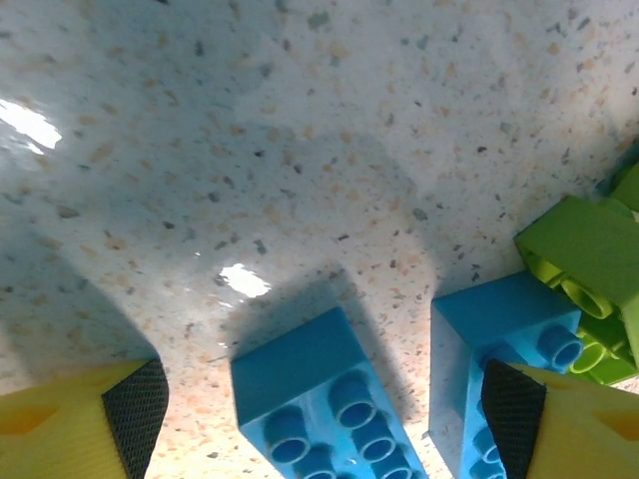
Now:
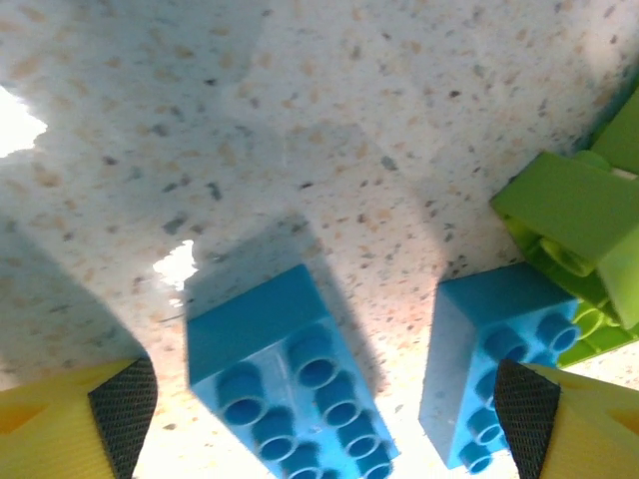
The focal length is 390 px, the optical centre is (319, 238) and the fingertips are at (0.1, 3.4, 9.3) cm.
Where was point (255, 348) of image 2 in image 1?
[299, 391]
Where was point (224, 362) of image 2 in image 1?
[271, 404]
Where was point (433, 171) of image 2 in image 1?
[461, 218]
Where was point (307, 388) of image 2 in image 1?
[346, 428]
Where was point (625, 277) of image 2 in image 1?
out of view
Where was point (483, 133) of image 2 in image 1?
[509, 182]
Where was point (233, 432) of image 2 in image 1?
[277, 468]
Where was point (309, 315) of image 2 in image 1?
[348, 360]
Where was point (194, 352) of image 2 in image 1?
[239, 390]
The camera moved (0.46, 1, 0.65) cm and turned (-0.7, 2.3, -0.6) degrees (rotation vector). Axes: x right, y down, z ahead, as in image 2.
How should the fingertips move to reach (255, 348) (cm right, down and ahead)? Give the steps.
In image 1: (299, 391)
Lens distortion: small
Without the rotation = (299, 391) rotated by (0.7, -2.3, 0.6) degrees = (282, 386)
Disparity in y = 386 - 348 = 38 px
Pixels from centre = 386 - 238 = 148 px
Depth = (focal length · move down - pixels from centre · move ahead) / disparity = (390 · 1 - 148 · 0.65) / 38 = (390 - 96.2) / 38 = 293.8 / 38 = 7.7 cm
Right of the camera = (x - centre x) · depth / focal length = (255 - 319) · 7.7 / 390 = -1.3 cm
Down from the camera = (y - centre y) · depth / focal length = (348 - 238) · 7.7 / 390 = 2.2 cm
Offset = (right, down, depth) - fingertips = (-1.3, 2.2, 7.7) - (0.1, 3.4, 9.3) = (-1.4, -1.2, -1.6) cm
Between the fingers? no
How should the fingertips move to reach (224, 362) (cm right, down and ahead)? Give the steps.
In image 1: (271, 404)
Lens distortion: small
Without the rotation = (271, 404) rotated by (0.7, -2.3, 0.6) degrees = (254, 399)
Disparity in y = 399 - 362 = 37 px
Pixels from centre = 399 - 238 = 161 px
Depth = (focal length · move down - pixels from centre · move ahead) / disparity = (390 · 1 - 161 · 0.65) / 37 = (390 - 104.65) / 37 = 285.35 / 37 = 7.7 cm
Right of the camera = (x - centre x) · depth / focal length = (224 - 319) · 7.7 / 390 = -1.9 cm
Down from the camera = (y - centre y) · depth / focal length = (362 - 238) · 7.7 / 390 = 2.4 cm
Offset = (right, down, depth) - fingertips = (-1.9, 2.4, 7.7) - (0.1, 3.4, 9.3) = (-2.0, -1.0, -1.6) cm
Between the fingers? maybe
